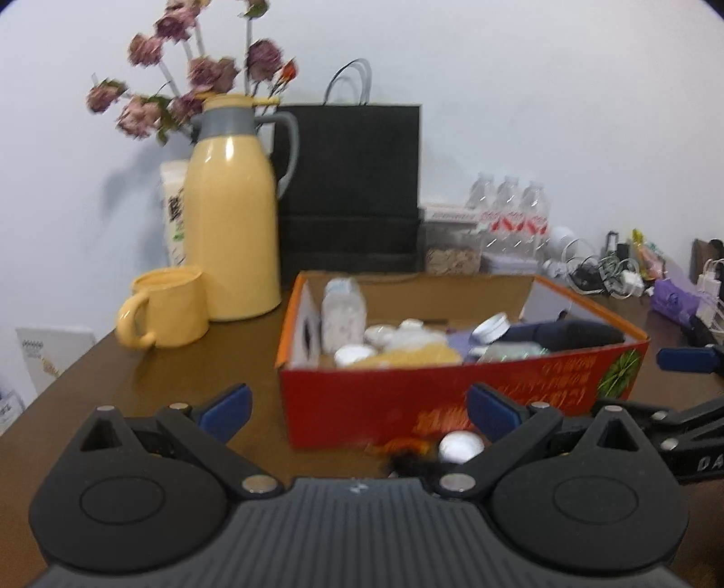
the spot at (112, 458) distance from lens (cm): 5.5
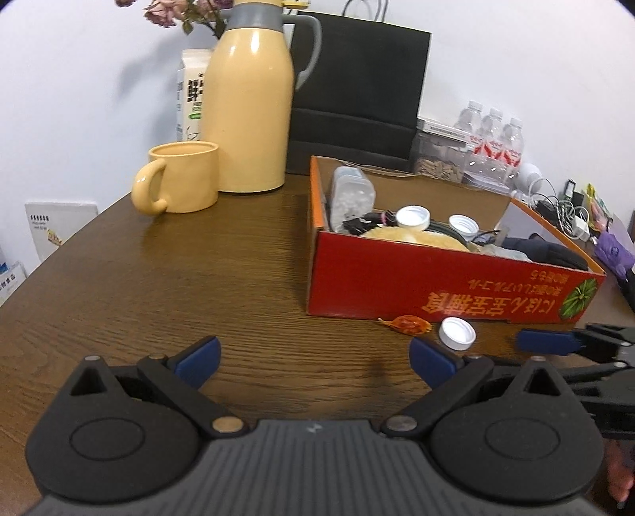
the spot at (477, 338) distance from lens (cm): 21.6
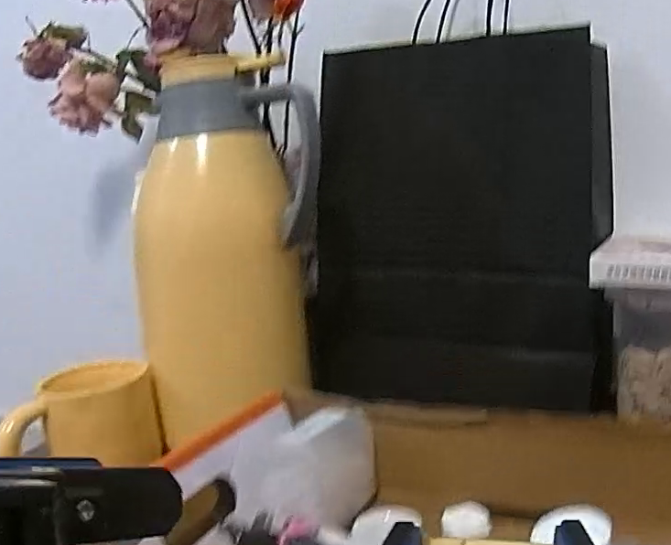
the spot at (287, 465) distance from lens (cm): 36.4
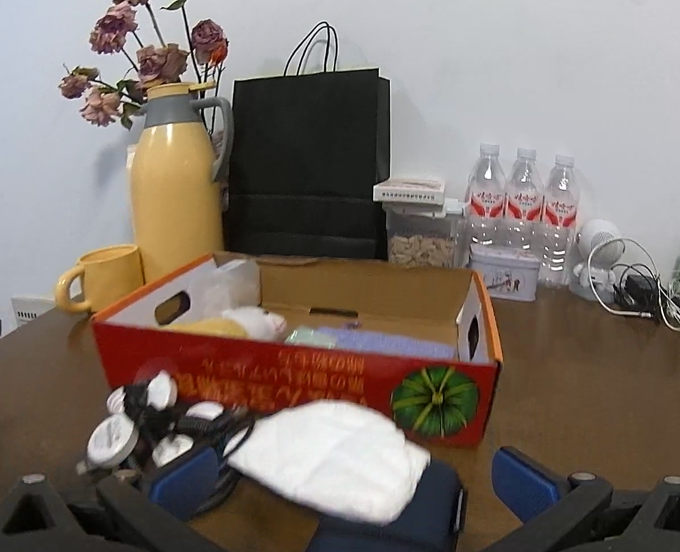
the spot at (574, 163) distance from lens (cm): 60.0
